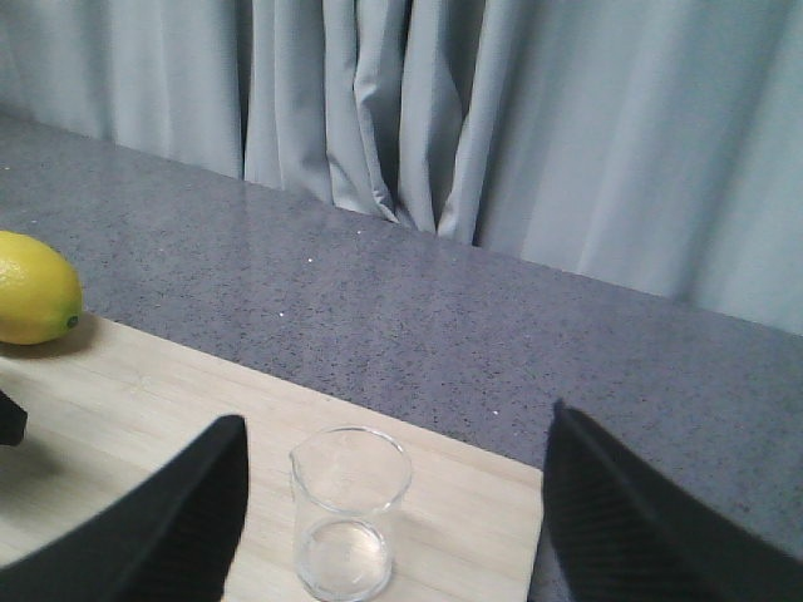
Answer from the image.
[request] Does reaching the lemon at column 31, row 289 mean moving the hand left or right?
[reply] I'm going with left.
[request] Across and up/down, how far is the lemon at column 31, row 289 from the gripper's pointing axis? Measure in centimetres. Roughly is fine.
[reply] Move 21 cm to the left and 6 cm down.
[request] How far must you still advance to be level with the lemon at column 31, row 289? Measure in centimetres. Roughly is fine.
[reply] 24 cm in the pointing direction.
